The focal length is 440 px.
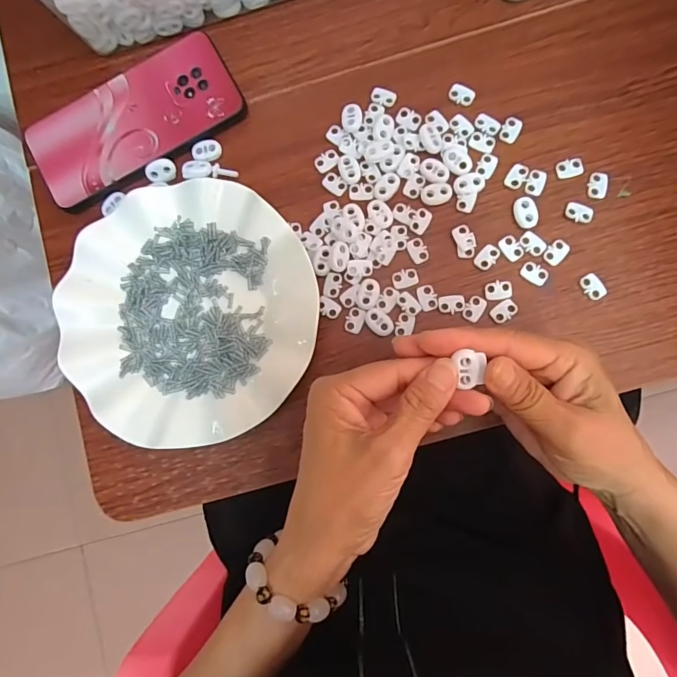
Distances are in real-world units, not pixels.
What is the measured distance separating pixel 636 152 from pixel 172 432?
0.393 m

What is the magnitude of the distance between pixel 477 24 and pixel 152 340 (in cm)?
34.6

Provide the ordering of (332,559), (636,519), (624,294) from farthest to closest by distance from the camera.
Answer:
(624,294) → (636,519) → (332,559)

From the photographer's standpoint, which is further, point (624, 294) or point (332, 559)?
point (624, 294)

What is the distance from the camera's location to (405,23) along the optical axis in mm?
345

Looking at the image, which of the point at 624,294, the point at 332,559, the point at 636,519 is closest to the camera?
the point at 332,559

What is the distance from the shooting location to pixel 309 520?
215 mm

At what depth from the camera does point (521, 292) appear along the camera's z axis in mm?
319

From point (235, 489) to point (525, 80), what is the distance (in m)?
0.375

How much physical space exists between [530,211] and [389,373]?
0.176 m

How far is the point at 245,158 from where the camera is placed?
34.5 cm

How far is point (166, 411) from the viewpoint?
0.316 meters

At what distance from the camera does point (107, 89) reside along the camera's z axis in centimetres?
34.7

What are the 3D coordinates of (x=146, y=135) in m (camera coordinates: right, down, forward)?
(-0.148, -0.157, 0.342)

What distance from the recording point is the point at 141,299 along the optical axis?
0.333m

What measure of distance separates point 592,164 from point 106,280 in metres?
0.373

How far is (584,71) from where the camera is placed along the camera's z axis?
1.097ft

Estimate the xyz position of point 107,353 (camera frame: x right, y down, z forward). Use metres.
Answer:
(-0.169, 0.011, 0.324)

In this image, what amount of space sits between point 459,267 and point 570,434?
0.145 metres

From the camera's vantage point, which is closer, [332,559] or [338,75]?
[332,559]

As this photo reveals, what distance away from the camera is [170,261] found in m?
0.333

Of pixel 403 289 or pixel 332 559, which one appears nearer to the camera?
pixel 332 559

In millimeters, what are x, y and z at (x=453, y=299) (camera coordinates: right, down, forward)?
(84, -29, 323)
